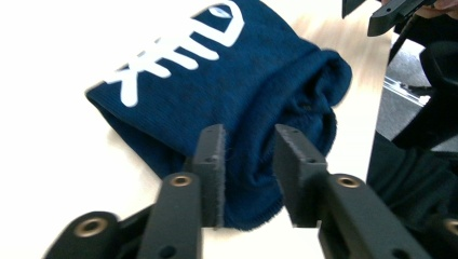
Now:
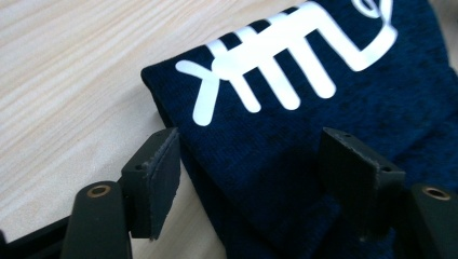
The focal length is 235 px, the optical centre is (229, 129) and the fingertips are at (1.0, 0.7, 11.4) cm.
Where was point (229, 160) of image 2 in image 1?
[158, 120]
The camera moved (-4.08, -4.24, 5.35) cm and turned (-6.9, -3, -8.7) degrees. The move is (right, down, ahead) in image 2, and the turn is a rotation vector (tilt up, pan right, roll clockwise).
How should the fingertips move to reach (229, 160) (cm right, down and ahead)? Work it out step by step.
Same point in image 1: (158, 120)
Lens distortion: small
Corrected for the turn = (158, 120) rotated by (6.9, 3, 8.7) degrees = (175, 82)
Shift in y = 82 − 160 = -78 px
Pixels from centre = 82 − 129 = -47 px
Depth = (focal length × move down − pixels from centre × move ahead) ÷ shift = (235 × (-4.24) − (-47) × 5.35) ÷ (-78) = (-996.4 − (-251.45)) ÷ (-78) = -744.95 ÷ (-78) = 9.6 cm
Right of the camera = (x − centre x) × depth ÷ focal length = (229 − 229) × 9.6 ÷ 235 = 0.0 cm
Down from the camera = (y − centre y) × depth ÷ focal length = (160 − 129) × 9.6 ÷ 235 = 1.3 cm
Offset = (right, down, depth) − fingertips = (0.0, 1.3, 9.6) − (1.0, 0.7, 11.4) = (-1.0, 0.6, -1.8) cm
Would closing now pinch that exact spot? yes
